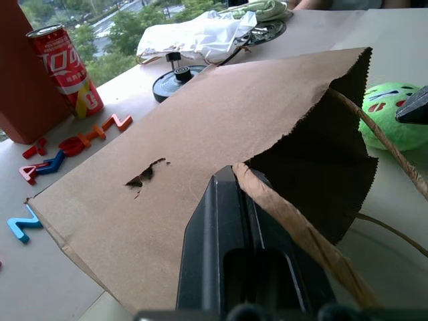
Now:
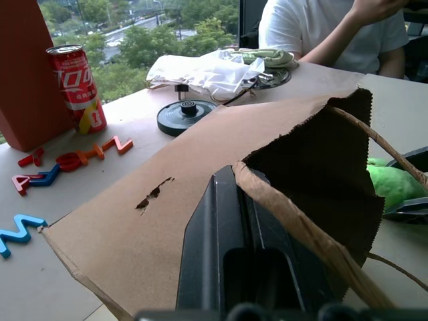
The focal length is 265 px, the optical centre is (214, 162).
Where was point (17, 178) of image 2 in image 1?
[24, 169]
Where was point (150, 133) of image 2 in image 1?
[147, 106]
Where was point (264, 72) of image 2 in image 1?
[257, 26]
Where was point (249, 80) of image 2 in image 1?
[242, 38]
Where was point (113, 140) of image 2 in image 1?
[112, 119]
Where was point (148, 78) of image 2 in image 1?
[138, 53]
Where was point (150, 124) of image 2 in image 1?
[147, 98]
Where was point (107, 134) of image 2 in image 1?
[105, 114]
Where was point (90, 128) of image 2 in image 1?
[87, 111]
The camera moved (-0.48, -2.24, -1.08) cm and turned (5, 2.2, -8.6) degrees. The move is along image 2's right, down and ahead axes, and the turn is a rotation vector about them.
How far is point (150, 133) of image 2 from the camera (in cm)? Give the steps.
In image 1: (147, 106)
Lens distortion: small
Without the rotation = (147, 106) rotated by (-5, -2.2, 8.6) degrees = (145, 119)
Parallax in y = 119 - 133 = -14 px
Pixels from centre = 119 - 162 = -43 px
Depth = (focal length · move down - pixels from centre · move ahead) / parallax = (265 · (-2.24) - (-43) · (-1.08)) / (-14) = (-593.6 - 46.44) / (-14) = -640.04 / (-14) = 45.7 cm
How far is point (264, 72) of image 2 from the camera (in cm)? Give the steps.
In image 1: (257, 26)
Lens distortion: small
Without the rotation = (257, 26) rotated by (-5, -2.2, 8.6) degrees = (262, 61)
Parallax in y = 61 - 72 = -11 px
Pixels from centre = 61 - 162 = -101 px
Depth = (focal length · move down - pixels from centre · move ahead) / parallax = (265 · (-2.24) - (-101) · (-1.08)) / (-11) = (-593.6 - 109.08) / (-11) = -702.68 / (-11) = 63.9 cm
